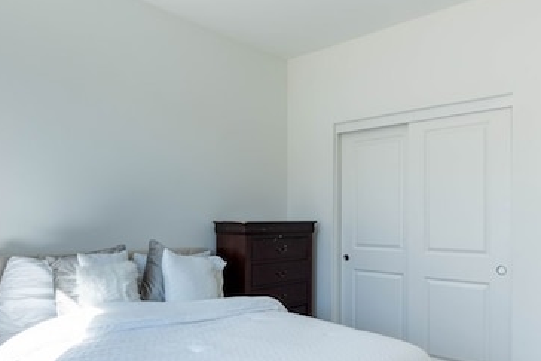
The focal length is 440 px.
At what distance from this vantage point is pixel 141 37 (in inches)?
129

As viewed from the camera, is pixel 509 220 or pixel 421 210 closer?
pixel 509 220

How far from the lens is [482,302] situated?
2.79m

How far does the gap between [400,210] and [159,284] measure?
1.83m

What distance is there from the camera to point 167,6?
334 centimetres

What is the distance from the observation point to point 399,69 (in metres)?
3.34

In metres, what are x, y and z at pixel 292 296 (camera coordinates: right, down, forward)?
(0.18, 0.93, 3.48)

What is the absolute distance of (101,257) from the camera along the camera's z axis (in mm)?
2530

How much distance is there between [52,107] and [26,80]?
18 cm

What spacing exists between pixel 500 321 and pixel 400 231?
3.24ft

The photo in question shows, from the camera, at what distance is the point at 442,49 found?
308 cm

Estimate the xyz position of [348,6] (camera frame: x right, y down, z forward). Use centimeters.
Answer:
(56, -120, 315)

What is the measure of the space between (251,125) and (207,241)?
107cm

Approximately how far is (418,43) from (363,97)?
58cm

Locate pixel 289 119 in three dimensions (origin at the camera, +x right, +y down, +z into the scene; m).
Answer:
(0.20, -0.55, 4.19)

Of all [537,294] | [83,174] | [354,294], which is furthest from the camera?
[354,294]

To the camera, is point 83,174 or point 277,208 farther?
point 277,208

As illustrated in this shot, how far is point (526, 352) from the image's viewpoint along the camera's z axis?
246cm

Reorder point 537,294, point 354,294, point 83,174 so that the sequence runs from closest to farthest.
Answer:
point 537,294 < point 83,174 < point 354,294

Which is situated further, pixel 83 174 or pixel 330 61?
pixel 330 61

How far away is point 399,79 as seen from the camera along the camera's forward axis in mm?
3329

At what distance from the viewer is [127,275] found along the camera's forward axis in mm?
2489

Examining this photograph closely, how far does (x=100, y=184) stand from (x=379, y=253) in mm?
2070
